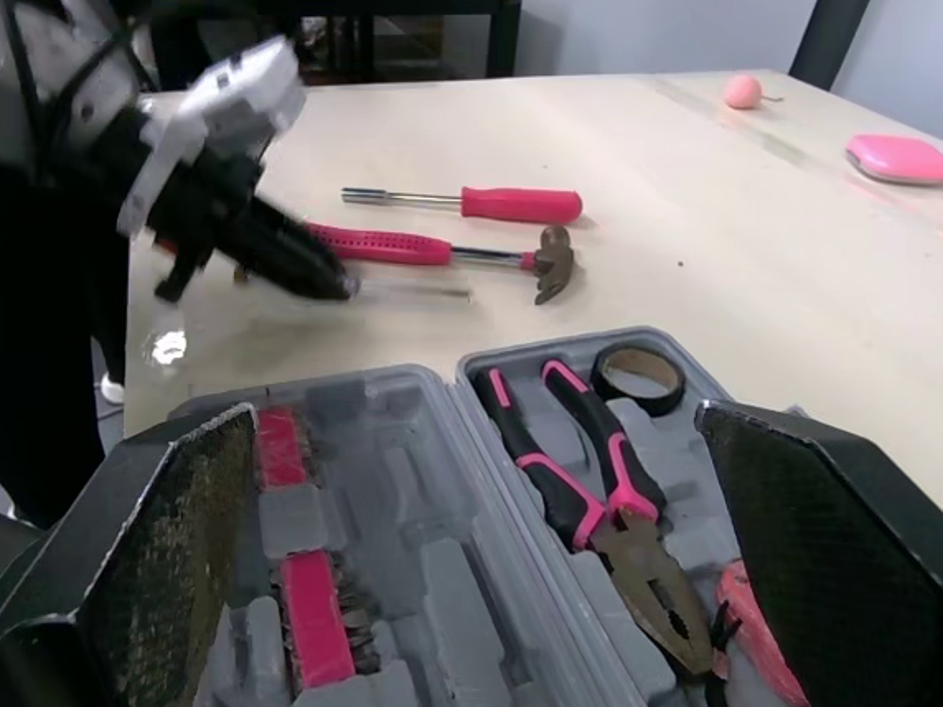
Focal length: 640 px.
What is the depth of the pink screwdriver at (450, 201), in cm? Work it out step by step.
Physical size: about 17.2 cm
Edge pixels: (341, 196), (582, 208)
Apparent size = sqrt((582 - 341)^2 + (208 - 196)^2) = 241 px
Depth = focal length * physical size / apparent size = 640 * 17.2 / 241 = 45.7 cm
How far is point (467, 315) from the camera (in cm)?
36.3
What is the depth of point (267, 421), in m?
0.280
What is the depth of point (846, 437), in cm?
7.3
